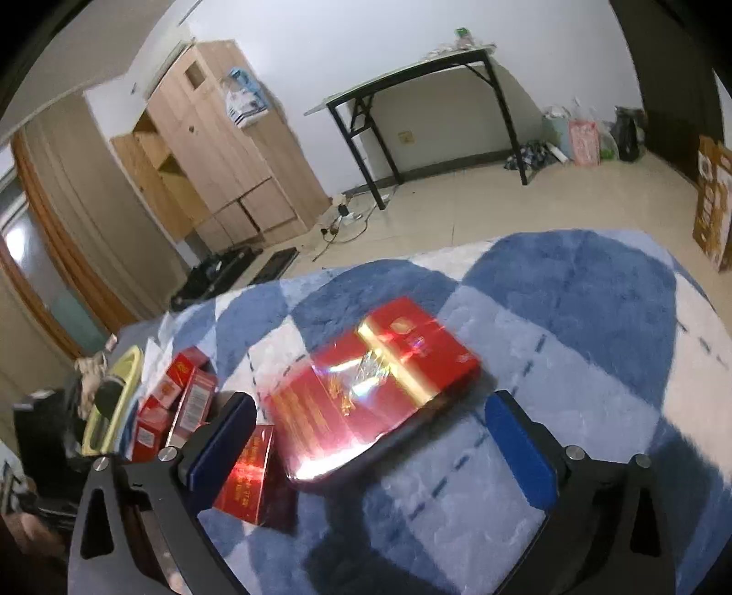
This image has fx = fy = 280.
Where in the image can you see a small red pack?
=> column 247, row 471
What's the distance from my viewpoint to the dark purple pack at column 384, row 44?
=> No dark purple pack in this image.
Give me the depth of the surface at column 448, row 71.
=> 1.27 meters.
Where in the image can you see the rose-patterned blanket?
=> Not in the image.
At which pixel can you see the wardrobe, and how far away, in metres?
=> column 219, row 151, 1.63 meters
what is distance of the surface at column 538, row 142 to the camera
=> 1.36 meters.
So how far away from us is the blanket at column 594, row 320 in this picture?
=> 0.12 meters.
